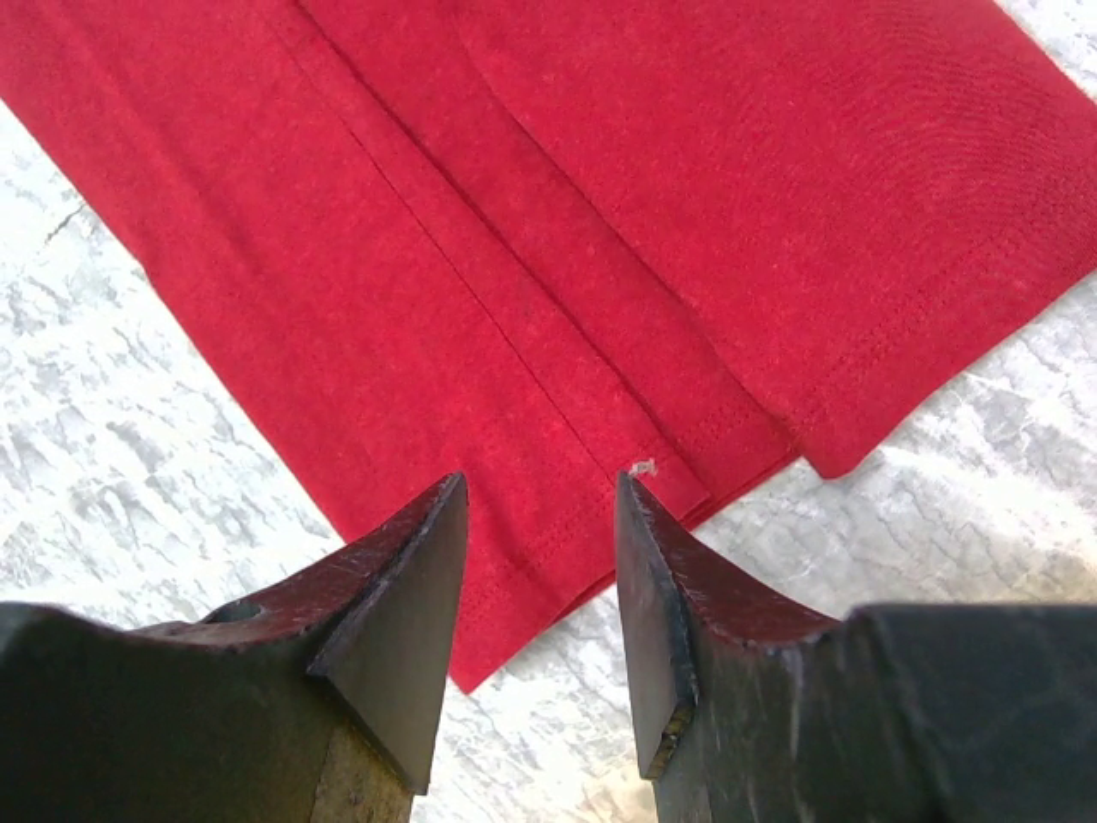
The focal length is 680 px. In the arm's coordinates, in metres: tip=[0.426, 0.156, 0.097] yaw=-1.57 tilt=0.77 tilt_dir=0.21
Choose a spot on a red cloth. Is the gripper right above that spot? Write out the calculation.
Red cloth: at (532, 247)
Where the gripper would land: (596, 433)
Gap right in the picture ≈ -0.022 m
Gap up in the picture ≈ 0.061 m
Picture right, in the arm's axes = (cos(yaw), sin(yaw)) = (cos(-1.57), sin(-1.57)) = (0.001, -1.000)
Picture up, in the arm's axes = (-sin(yaw), cos(yaw)) = (1.000, 0.001)
Move = gap right · picture right + gap up · picture up = -0.022 · (0.001, -1.000) + 0.061 · (1.000, 0.001) = (0.061, 0.022) m
Target = tip + move = (0.426, 0.156) + (0.061, 0.022) = (0.487, 0.178) m
Distance to move = √(0.061² + 0.022²) = 0.065 m
Lined up (within 0.02 m)? 0.065 ≥ 0.02, so no
